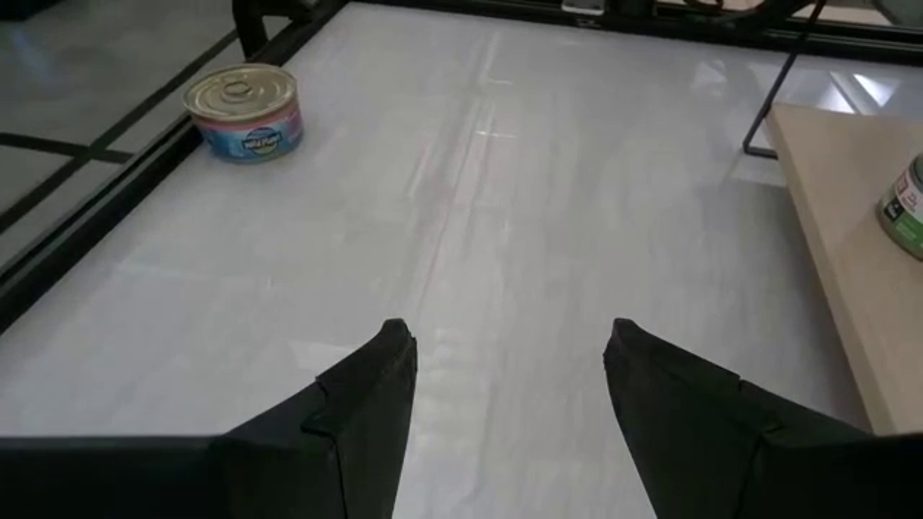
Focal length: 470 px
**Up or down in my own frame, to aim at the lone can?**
up

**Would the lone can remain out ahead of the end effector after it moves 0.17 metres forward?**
Yes.

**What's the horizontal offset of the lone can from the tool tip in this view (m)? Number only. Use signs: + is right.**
-0.178

